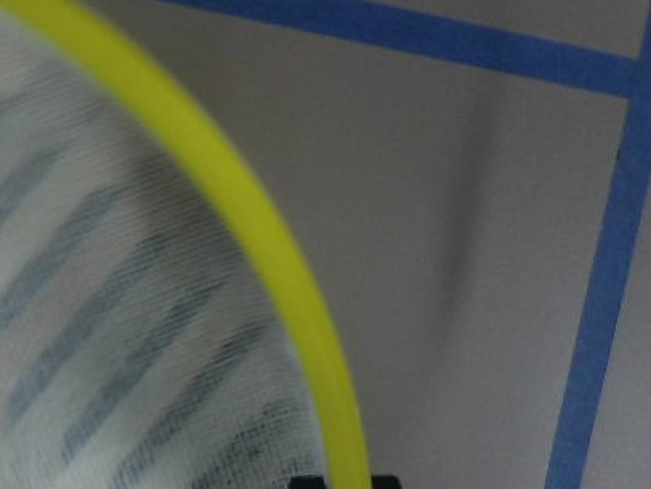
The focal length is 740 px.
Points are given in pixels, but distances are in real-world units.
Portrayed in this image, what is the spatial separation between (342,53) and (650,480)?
0.460 ft

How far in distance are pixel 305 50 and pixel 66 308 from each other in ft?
0.272

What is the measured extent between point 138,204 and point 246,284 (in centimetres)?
3.0

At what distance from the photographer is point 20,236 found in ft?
0.548

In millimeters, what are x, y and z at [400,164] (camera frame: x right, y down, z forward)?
(18, -20, 184)

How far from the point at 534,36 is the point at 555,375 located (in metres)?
0.087

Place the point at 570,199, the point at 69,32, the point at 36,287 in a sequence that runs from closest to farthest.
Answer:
the point at 69,32
the point at 36,287
the point at 570,199

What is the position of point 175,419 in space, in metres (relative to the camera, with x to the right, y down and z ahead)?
(-0.035, 0.041, 0.171)

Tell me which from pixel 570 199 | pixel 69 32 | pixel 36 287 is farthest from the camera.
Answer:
pixel 570 199

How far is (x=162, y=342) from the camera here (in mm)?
170

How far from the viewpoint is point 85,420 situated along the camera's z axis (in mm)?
172

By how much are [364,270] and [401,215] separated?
0.016 m

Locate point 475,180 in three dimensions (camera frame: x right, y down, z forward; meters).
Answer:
(0.037, -0.016, 0.187)

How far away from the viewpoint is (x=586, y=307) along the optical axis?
195 millimetres

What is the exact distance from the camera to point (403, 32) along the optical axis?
0.590 feet

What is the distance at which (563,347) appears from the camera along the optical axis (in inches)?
7.70

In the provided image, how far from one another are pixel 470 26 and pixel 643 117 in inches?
2.00

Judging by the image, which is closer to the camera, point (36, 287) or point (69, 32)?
point (69, 32)

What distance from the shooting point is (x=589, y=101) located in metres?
0.189

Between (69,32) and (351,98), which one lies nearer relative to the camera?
(69,32)

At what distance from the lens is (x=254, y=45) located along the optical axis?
0.575 ft

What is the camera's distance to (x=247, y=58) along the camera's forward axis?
17.5cm

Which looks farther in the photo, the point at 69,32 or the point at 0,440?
the point at 0,440
